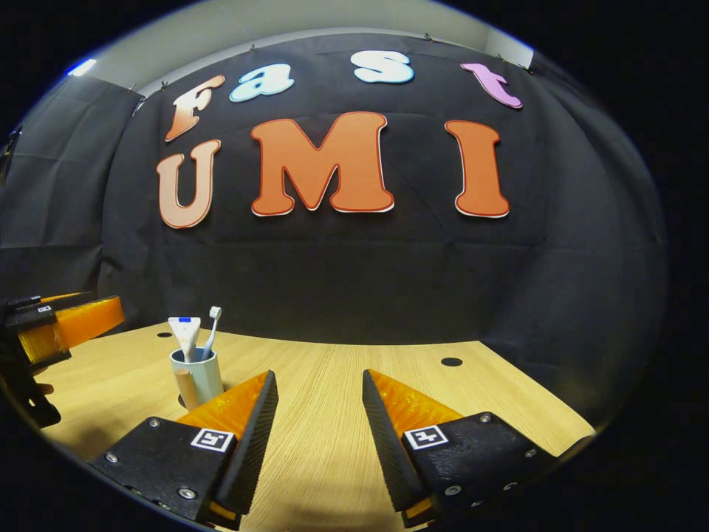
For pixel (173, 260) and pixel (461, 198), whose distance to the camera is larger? Pixel (173, 260).
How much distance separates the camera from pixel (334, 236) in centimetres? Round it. 58 cm.
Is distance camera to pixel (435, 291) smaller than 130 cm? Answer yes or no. Yes.
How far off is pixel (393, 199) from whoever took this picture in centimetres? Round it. 56 cm.
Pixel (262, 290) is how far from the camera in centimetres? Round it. 62 cm.
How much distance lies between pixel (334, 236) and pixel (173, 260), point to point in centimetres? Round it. 54 cm.
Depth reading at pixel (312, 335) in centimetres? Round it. 62 cm.
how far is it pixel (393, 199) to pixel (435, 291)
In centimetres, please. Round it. 27 cm.
